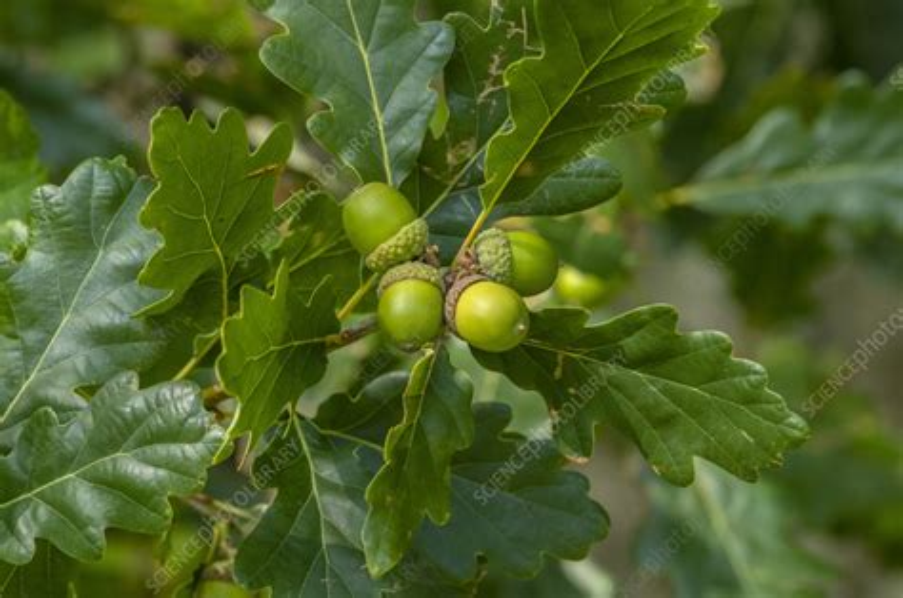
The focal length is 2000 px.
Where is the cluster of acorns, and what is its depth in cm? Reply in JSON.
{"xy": [452, 288], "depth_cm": 47.4}
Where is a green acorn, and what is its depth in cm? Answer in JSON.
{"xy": [410, 305], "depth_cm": 46.5}
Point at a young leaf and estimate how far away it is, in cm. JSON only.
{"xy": [652, 389], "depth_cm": 48.7}
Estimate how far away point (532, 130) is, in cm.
46.9
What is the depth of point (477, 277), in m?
0.472
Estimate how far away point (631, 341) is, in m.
0.487
